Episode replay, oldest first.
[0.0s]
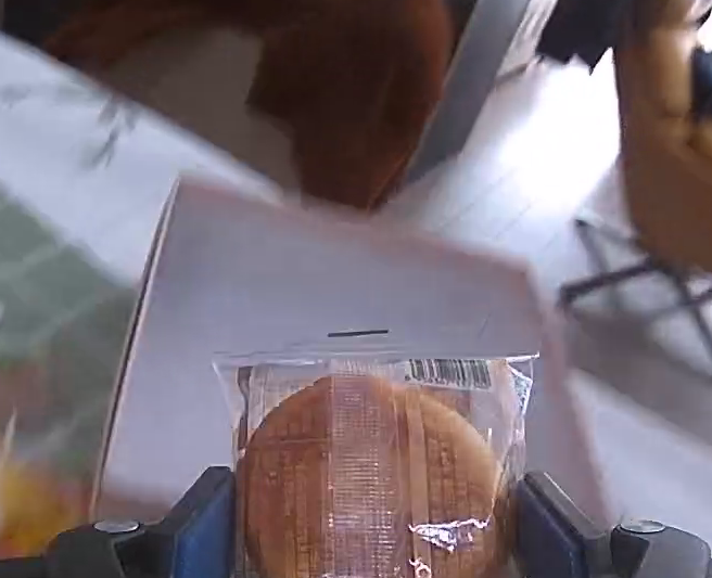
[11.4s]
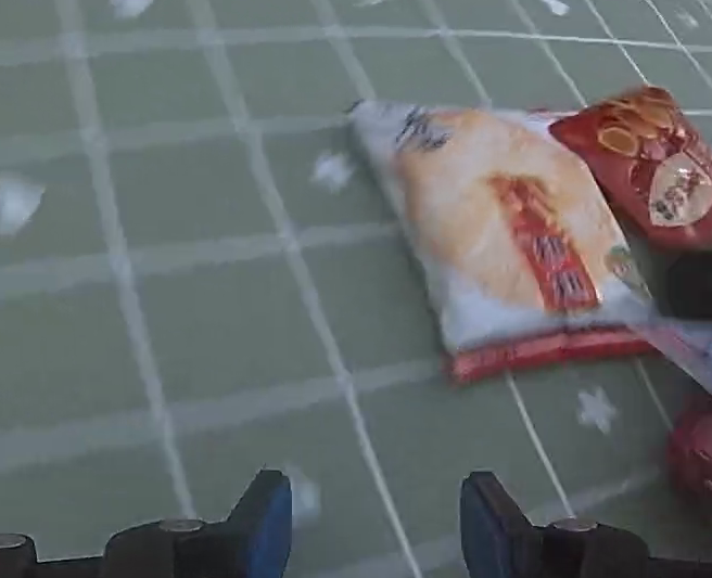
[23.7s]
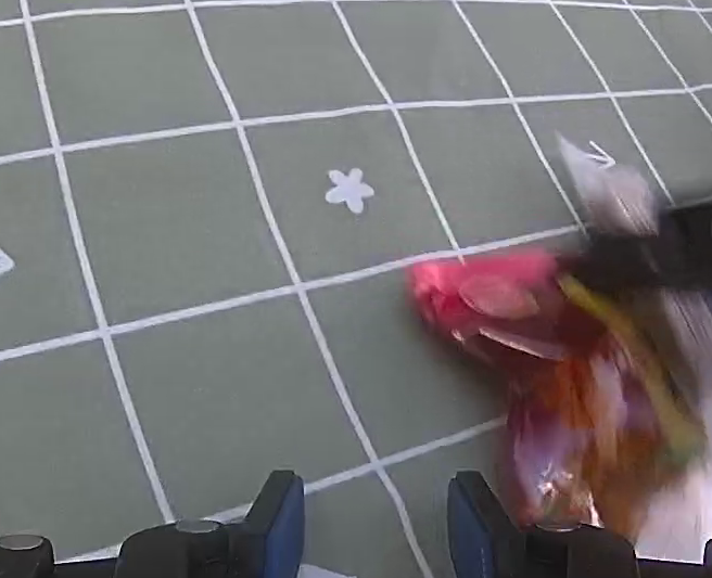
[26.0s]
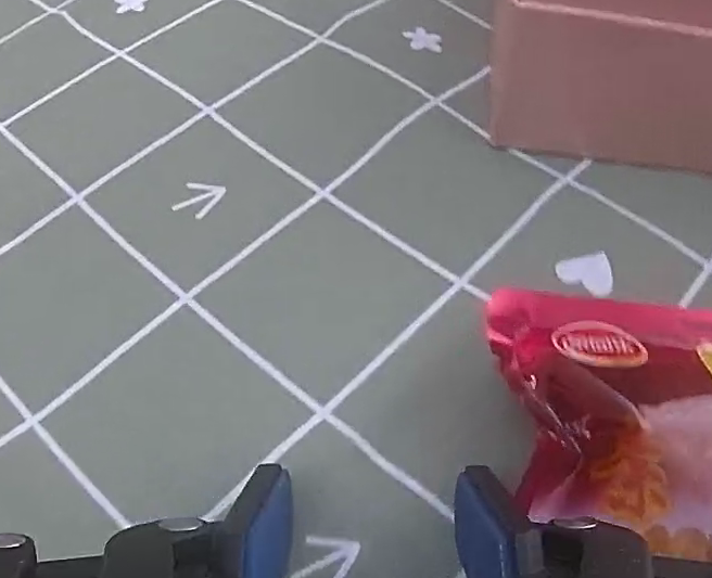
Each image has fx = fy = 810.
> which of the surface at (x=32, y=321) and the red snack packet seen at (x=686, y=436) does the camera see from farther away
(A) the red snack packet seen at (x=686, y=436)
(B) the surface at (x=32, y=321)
B
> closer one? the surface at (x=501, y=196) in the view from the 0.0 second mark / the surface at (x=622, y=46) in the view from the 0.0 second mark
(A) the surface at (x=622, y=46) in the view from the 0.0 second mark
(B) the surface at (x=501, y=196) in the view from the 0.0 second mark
A
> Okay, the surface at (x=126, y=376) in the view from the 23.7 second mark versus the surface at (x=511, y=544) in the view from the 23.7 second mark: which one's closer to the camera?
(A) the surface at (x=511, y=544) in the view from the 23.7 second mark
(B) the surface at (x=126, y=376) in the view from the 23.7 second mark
A
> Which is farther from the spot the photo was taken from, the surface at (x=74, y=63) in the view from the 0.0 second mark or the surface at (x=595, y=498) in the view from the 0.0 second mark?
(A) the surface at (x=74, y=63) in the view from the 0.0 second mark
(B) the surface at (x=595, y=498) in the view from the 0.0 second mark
A
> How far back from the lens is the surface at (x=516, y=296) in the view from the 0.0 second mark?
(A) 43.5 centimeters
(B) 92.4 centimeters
A
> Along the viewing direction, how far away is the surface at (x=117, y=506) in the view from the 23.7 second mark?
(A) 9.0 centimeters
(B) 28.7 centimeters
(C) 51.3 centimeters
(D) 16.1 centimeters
D
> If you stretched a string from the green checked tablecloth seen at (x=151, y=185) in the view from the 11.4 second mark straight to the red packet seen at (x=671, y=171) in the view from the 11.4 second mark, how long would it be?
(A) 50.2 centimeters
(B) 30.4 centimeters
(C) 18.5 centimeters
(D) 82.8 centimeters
C
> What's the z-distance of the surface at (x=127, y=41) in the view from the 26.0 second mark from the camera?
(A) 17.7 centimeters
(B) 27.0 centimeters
B
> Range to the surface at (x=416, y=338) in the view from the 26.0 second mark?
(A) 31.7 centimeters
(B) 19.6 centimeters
B
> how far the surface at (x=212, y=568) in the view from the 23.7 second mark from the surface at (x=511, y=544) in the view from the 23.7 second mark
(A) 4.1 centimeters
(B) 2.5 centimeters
A
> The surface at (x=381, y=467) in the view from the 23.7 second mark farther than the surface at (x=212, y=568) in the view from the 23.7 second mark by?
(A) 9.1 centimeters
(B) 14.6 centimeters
A
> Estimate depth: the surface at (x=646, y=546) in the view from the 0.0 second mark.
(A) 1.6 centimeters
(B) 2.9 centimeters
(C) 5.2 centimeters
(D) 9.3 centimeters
D
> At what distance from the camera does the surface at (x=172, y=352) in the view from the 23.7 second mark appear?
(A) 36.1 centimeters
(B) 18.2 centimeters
B
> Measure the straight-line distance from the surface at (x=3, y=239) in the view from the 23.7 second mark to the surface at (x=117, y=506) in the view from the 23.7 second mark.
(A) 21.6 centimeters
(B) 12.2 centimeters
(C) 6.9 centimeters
C
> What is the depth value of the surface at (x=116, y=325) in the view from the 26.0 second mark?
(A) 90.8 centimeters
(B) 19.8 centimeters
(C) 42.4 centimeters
B
